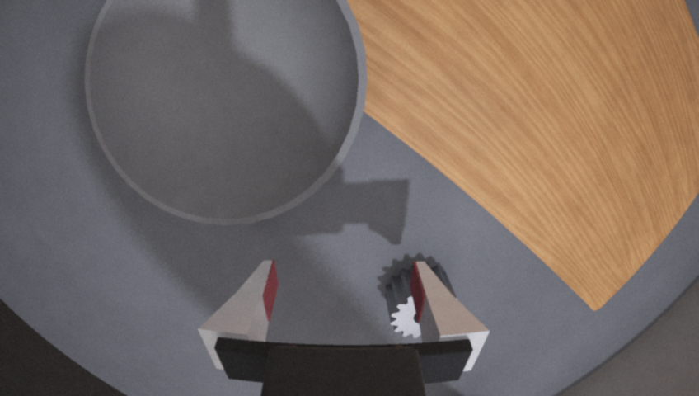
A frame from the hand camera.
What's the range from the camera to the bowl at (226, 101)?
12.8 centimeters.

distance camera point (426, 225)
16.9 centimeters.

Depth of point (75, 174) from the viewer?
14.1 centimeters.

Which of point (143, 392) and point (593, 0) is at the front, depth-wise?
Point (593, 0).

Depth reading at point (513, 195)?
16.3 centimeters.

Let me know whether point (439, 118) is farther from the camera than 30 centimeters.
No.

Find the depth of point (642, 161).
15.8 centimeters.

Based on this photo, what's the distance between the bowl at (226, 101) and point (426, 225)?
11.6 centimeters.

